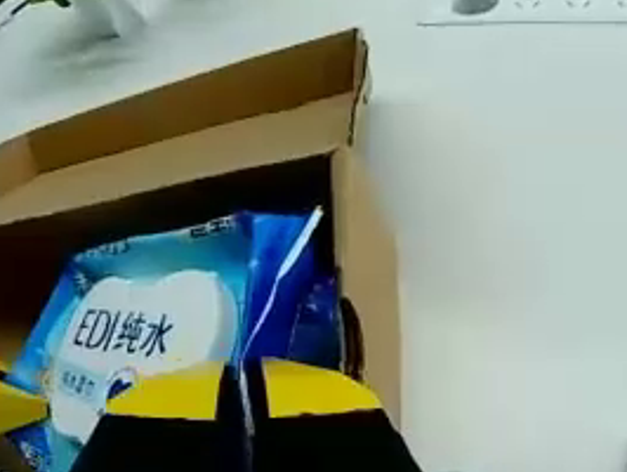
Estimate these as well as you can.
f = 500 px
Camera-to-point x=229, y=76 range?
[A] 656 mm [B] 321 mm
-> [B]
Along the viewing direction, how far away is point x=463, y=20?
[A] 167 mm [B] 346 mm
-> [B]
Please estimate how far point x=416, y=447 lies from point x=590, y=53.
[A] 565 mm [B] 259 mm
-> [B]
